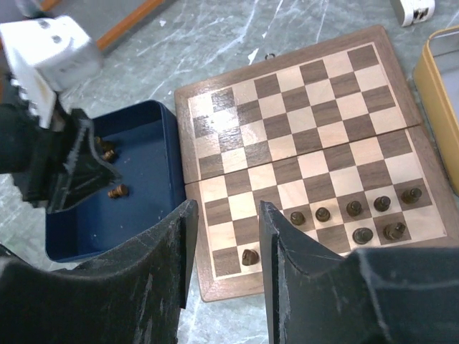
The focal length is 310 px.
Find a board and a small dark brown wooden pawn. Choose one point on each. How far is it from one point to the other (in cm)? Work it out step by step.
Board: pixel (303, 137), depth ≈ 37.6 cm
Small dark brown wooden pawn: pixel (250, 258), depth ≈ 33.0 cm
Difference across the image ≈ 14.7 cm
Depth difference = 37.6 - 33.0 = 4.6 cm
Distance = sqrt(difference across the image^2 + depth difference^2) = sqrt(14.7^2 + 4.6^2) = 15.4 cm
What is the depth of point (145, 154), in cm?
45.5
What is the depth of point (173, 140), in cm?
40.4
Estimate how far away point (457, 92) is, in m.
0.368
